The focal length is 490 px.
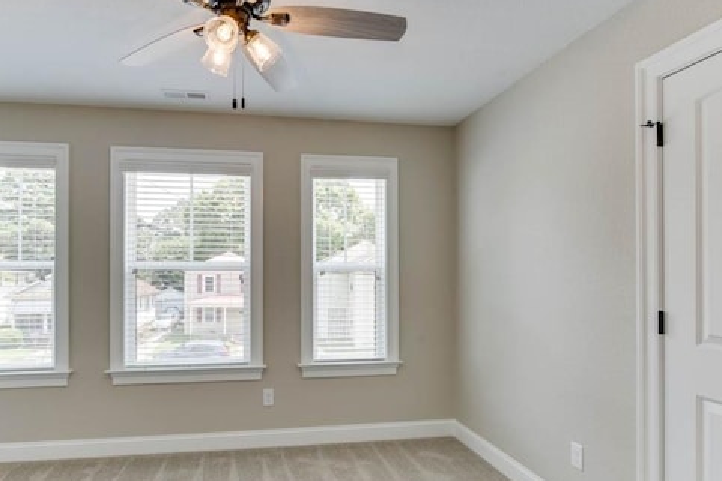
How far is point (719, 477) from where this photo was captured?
6.08 ft

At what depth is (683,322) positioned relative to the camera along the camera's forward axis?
2.01m

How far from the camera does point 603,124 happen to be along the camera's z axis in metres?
2.45

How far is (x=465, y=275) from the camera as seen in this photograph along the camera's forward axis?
3826 millimetres

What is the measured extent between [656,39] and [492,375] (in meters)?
2.17

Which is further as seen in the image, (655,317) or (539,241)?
(539,241)

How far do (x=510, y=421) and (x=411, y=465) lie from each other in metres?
0.72

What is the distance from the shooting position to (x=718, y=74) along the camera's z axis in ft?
6.28

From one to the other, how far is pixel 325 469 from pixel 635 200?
2392 millimetres

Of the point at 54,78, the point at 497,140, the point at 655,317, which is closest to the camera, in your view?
the point at 655,317

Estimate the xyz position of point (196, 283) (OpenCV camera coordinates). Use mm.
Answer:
(-1230, 322, 3512)

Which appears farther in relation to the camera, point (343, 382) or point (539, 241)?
point (343, 382)

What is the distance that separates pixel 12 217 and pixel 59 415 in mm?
1429

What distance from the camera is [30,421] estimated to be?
3146 millimetres

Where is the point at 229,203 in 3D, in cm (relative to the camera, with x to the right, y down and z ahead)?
(-100, -27, 360)

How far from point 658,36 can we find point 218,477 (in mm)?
3279

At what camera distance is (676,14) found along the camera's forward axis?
2.09 meters

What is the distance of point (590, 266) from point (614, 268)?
162 mm

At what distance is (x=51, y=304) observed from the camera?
3.23 meters

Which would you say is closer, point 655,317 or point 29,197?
point 655,317

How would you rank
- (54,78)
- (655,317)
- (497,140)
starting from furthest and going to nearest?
(497,140)
(54,78)
(655,317)

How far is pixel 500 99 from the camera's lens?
11.1 ft

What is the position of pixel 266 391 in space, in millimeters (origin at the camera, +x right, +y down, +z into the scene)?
(-715, 1146, 3563)
